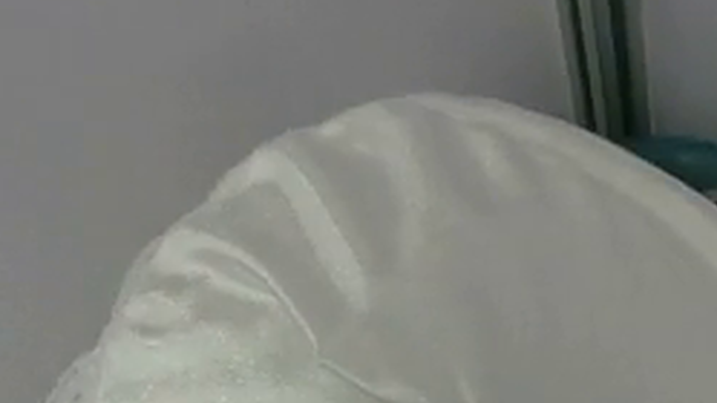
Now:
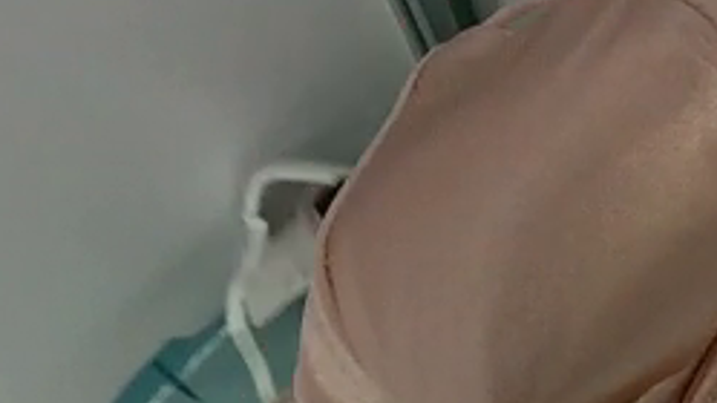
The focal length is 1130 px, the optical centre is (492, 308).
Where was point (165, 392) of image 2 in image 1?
hidden
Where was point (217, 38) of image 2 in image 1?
[456, 37]
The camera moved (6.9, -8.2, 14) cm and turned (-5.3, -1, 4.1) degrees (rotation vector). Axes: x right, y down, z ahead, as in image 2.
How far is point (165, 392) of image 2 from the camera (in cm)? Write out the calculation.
Match in image 1: hidden, so can't triangulate
Estimated depth: about 38.8 cm
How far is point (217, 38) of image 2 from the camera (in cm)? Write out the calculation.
Match in image 1: (456, 37)
Lens distortion: small
Corrected for the turn = (456, 37) rotated by (5.3, 1, -4.1) degrees = (451, -73)
Shift in x = 451 - 217 = 234 px
Pixels from centre = 451 - 492 = -41 px
Depth = (focal length * move right - pixels from centre * move ahead) / shift = (1130 * 6.9 - (-41) * 14) / 234 = (7797 - (-574)) / 234 = 8371 / 234 = 35.8 cm
